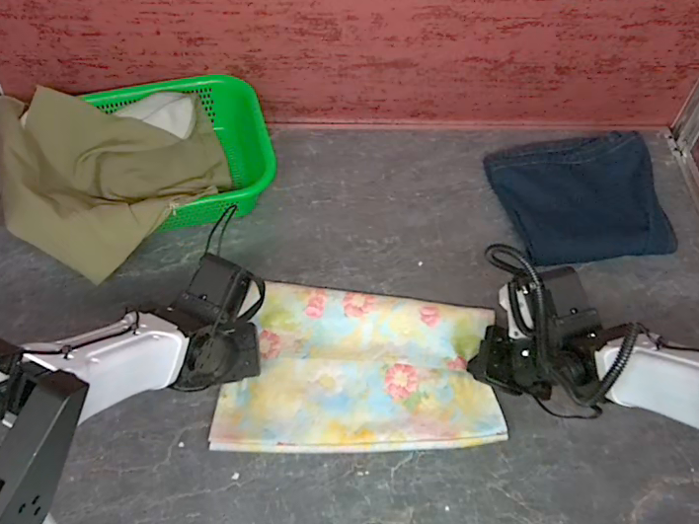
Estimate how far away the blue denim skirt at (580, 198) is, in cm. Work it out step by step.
Endpoints: (506, 206), (654, 189)
True size ≈ 22.1 cm
Apparent size = √((654 - 506)² + (206 - 189)²) = 149 px
Focal length ≈ 710 px
Depth = focal length · true size / apparent size = 710 · 22.1 / 149 = 105.3 cm
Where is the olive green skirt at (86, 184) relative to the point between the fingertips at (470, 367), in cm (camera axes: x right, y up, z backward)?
-57.3, 24.8, -18.7
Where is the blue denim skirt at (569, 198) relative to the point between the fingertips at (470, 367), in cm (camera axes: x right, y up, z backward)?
19.2, 22.5, -17.0
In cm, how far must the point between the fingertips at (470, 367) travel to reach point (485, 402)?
6.8
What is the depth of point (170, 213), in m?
0.996
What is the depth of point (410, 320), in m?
0.984
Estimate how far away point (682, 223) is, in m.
1.126
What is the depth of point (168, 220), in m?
0.996
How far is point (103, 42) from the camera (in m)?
1.138
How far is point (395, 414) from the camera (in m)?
0.901
